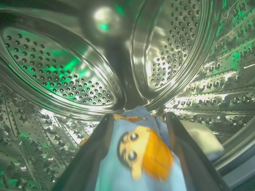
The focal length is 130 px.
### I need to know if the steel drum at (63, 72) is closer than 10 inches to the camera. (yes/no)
no

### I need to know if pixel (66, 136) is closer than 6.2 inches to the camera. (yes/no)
no

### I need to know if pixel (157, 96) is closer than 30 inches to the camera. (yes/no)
yes

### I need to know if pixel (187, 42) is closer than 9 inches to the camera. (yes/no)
no

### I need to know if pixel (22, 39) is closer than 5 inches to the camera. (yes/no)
no

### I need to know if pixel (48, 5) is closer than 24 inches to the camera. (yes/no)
yes

